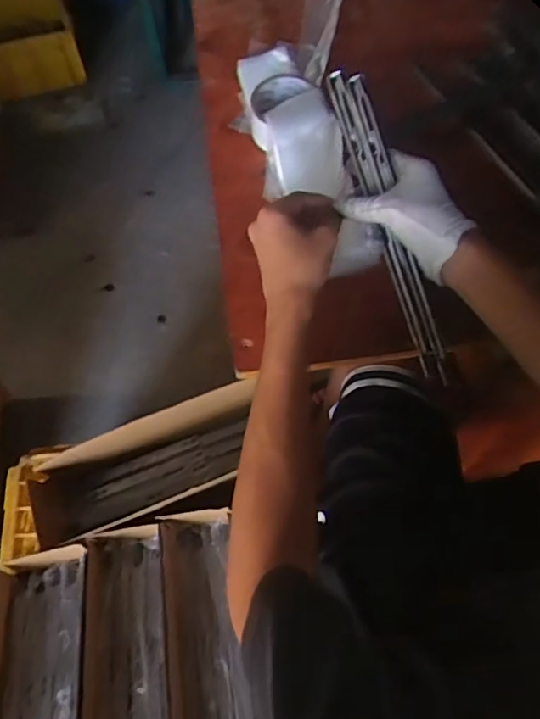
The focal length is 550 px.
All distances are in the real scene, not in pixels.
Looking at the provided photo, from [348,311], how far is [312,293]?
0.14 metres

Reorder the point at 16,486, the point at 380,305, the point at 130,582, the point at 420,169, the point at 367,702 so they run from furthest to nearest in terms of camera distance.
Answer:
the point at 16,486 > the point at 130,582 > the point at 380,305 > the point at 420,169 > the point at 367,702

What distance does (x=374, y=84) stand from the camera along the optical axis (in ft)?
2.17

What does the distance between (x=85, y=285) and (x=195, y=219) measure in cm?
35.5

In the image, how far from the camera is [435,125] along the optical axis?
2.118 ft

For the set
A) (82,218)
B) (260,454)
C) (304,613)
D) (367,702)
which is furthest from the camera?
(82,218)

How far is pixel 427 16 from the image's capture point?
867mm

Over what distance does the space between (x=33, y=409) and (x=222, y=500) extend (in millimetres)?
762

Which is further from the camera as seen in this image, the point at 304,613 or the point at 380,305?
the point at 380,305

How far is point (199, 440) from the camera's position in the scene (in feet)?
2.54

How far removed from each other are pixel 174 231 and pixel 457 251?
3.642 feet

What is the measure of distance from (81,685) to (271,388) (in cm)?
41.8

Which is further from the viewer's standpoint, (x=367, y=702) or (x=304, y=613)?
(x=304, y=613)

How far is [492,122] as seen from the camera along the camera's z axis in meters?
0.66

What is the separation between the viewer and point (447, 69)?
26.24 inches

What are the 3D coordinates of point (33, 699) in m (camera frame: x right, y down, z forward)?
(-0.255, 0.367, 0.591)

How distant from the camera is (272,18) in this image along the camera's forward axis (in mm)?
785

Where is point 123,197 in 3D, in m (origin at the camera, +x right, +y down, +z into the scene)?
(-0.415, -0.458, 1.555)

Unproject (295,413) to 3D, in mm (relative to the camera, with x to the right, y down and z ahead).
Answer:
(19, 41, 419)

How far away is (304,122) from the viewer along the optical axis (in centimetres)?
59.4

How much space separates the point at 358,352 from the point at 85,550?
39.4cm

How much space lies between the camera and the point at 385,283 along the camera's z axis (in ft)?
1.90

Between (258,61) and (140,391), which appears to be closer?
(258,61)
